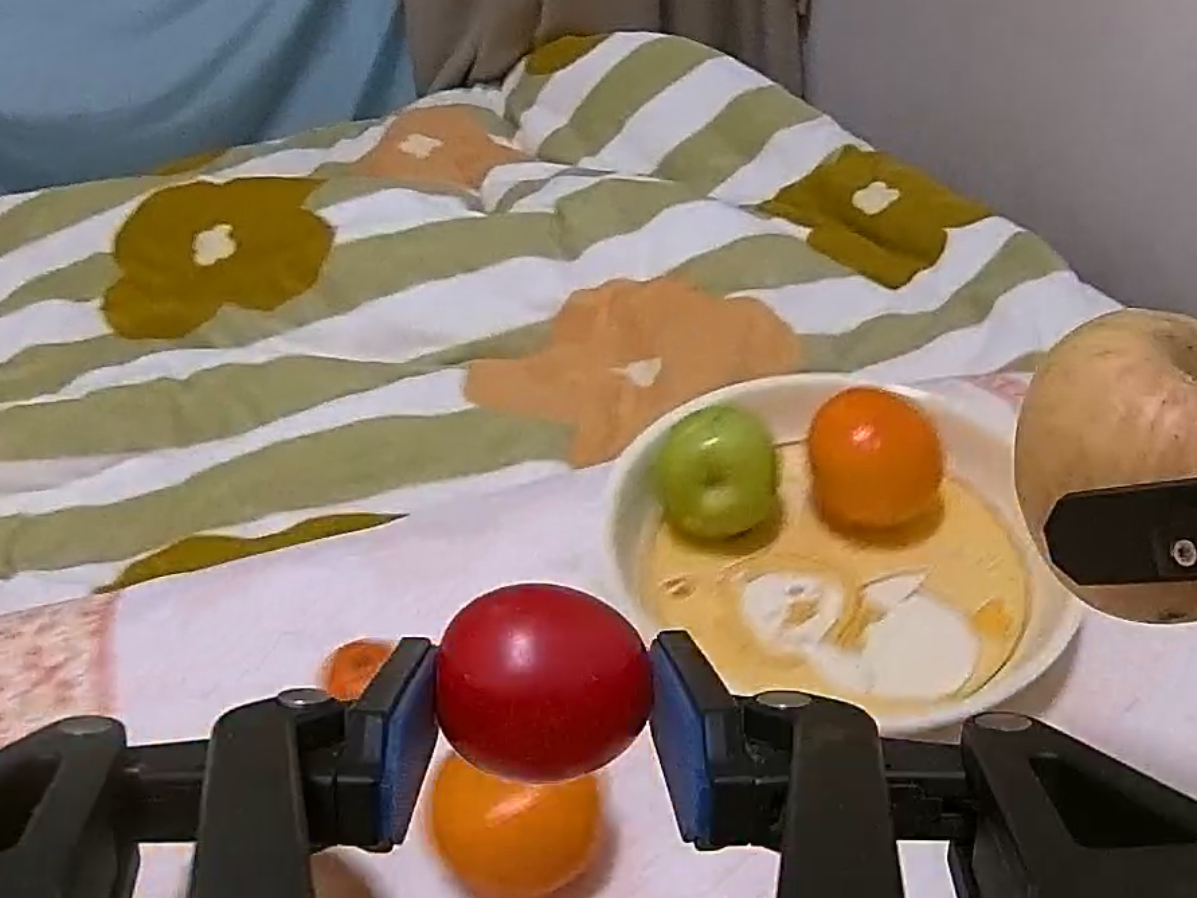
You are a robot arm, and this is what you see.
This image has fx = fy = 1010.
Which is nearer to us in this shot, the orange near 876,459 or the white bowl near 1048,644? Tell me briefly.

The white bowl is nearer the lens.

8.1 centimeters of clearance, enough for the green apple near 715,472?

yes

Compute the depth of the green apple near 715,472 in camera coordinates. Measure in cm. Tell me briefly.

The depth is 40.0 centimeters.

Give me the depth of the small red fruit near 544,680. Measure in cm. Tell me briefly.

It's about 13.4 centimeters away.

